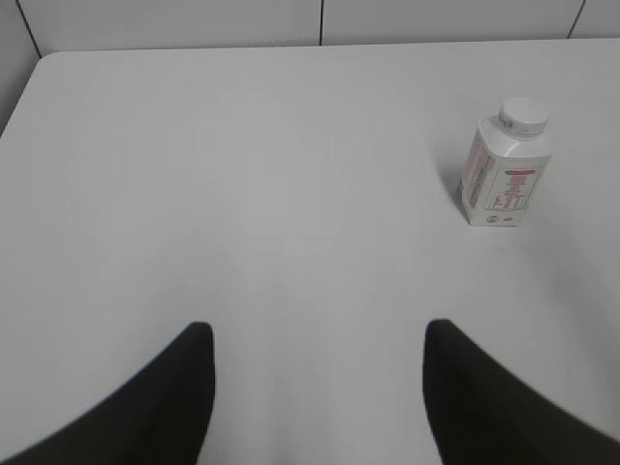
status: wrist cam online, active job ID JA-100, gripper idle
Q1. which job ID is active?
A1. JA-100

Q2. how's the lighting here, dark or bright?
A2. bright and fairly even

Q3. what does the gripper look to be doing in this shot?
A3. open and empty, probably about to pick up the bottle

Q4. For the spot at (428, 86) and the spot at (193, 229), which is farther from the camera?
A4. the spot at (428, 86)

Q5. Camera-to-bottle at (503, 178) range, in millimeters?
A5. 398mm

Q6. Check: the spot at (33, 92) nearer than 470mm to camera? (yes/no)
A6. no

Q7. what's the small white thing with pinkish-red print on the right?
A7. a small capped bottle

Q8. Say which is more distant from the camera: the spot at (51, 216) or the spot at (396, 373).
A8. the spot at (51, 216)

